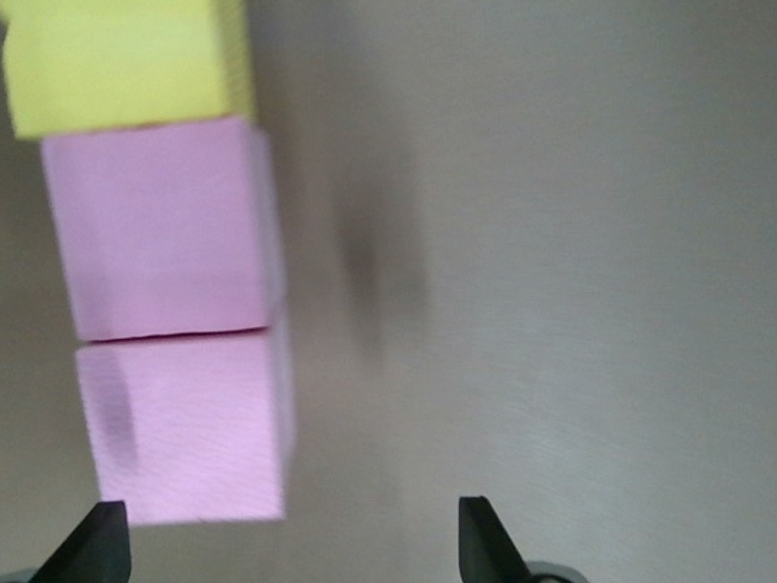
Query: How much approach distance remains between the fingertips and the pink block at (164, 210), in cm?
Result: 0.9 cm
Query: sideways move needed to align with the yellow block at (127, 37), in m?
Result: 0.045 m to the left
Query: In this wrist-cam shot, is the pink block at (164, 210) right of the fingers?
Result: no
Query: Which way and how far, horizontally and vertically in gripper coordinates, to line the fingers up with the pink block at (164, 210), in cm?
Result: 3.7 cm to the left, 8.5 cm up
